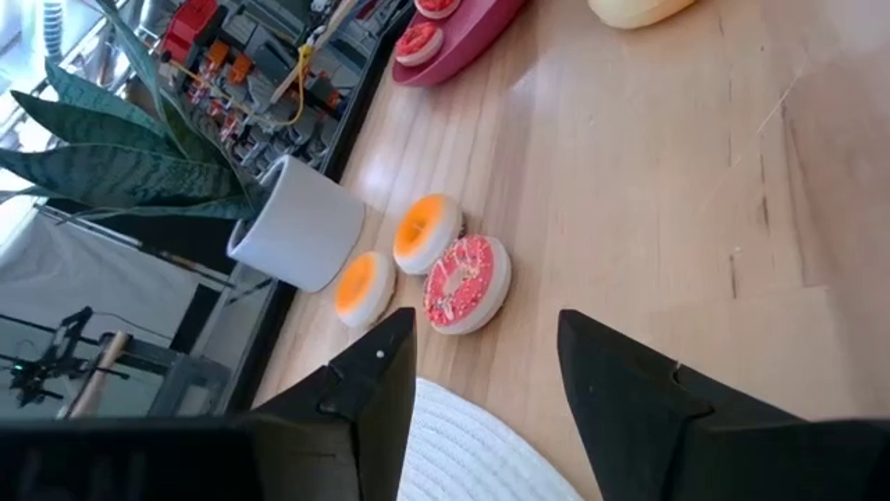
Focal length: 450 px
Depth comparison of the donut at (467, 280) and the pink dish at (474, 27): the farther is the pink dish.
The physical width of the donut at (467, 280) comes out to 4.6 centimetres.
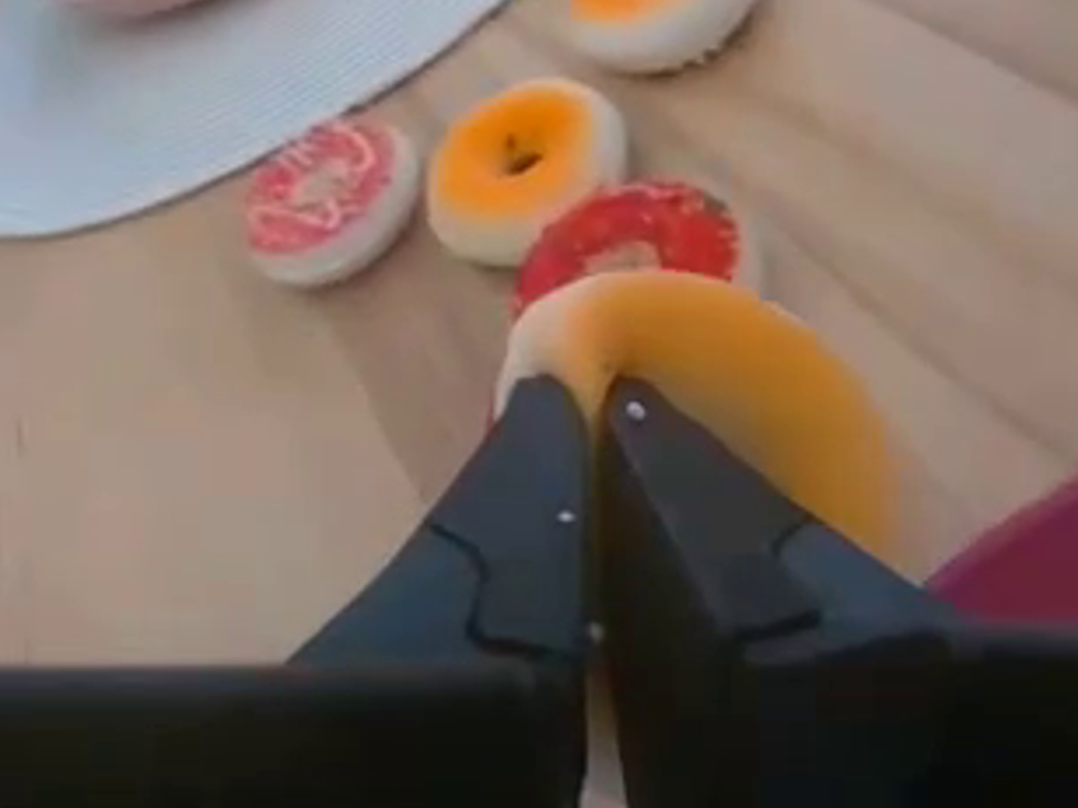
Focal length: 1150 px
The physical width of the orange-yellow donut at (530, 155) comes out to 4.6 centimetres.
